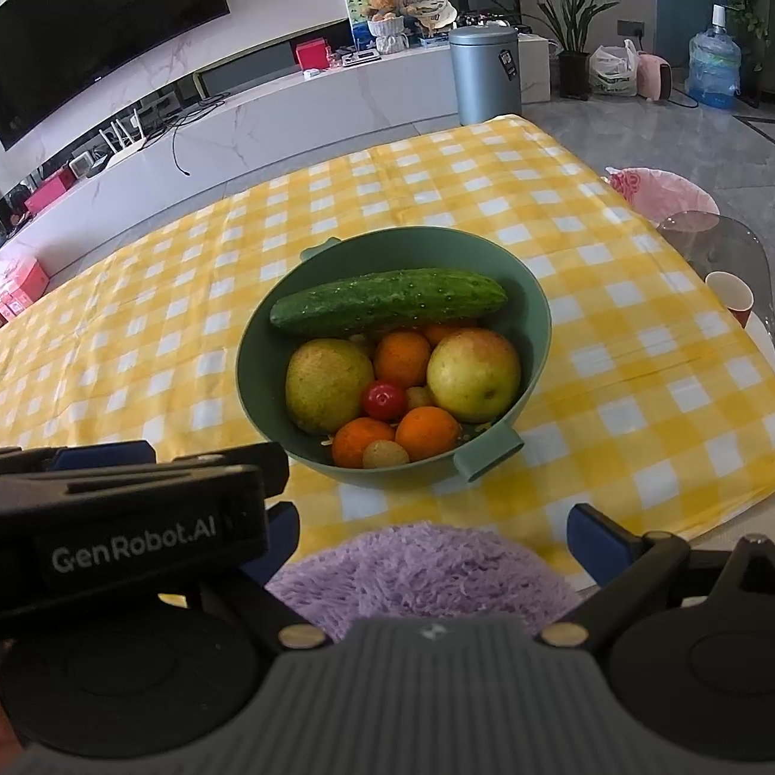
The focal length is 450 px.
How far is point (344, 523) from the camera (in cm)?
27.5
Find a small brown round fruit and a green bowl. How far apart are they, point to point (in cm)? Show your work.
Small brown round fruit: pixel (380, 453), depth ≈ 24.4 cm
Green bowl: pixel (267, 351), depth ≈ 28.6 cm
Gap across the image ≈ 10.3 cm
Depth gap = 28.6 - 24.4 = 4.2 cm
Total distance = √(gap across the image² + depth gap²) = √(10.3² + 4.2²) = 11.1 cm
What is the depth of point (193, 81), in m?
1.299
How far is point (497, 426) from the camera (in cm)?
21.0
